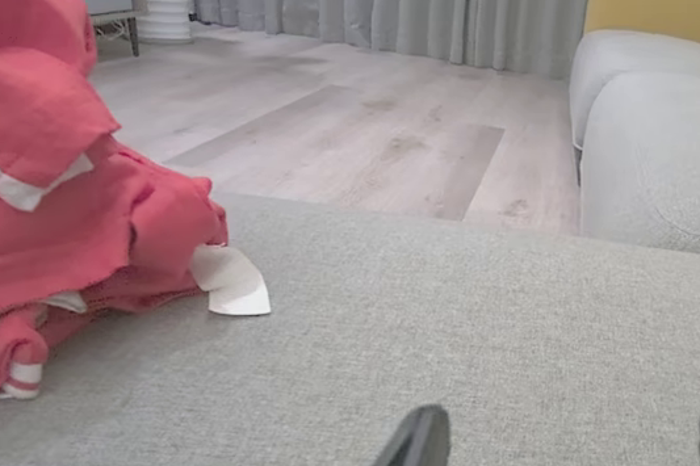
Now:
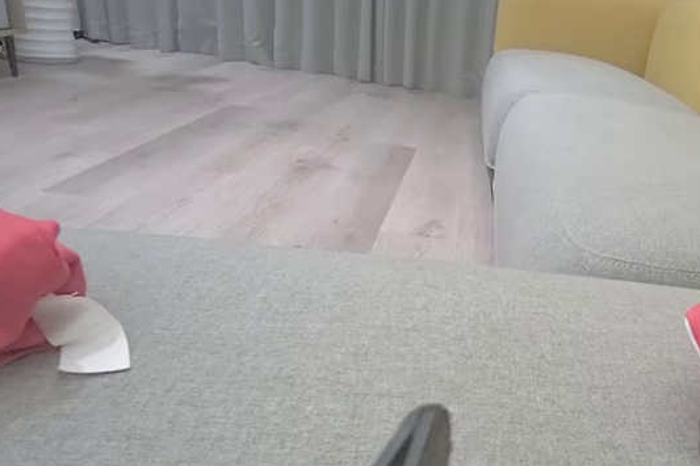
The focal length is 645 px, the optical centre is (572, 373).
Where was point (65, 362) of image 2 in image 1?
[213, 305]
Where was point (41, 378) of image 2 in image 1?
[194, 317]
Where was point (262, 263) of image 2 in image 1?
[378, 226]
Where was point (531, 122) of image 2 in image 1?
[623, 102]
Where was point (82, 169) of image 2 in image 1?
[196, 144]
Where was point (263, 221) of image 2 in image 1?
[360, 196]
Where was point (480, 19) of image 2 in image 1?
out of view
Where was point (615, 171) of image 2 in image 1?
out of view
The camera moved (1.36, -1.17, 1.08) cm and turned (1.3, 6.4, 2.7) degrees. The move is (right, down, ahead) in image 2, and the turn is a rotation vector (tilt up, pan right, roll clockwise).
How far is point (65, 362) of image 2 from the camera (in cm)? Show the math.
In image 1: (213, 305)
Lens distortion: too large to triangulate
Depth by eye ≈ 25.7 cm
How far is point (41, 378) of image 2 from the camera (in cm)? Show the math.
In image 1: (194, 317)
Lens distortion: too large to triangulate
Depth by eye ≈ 24.8 cm
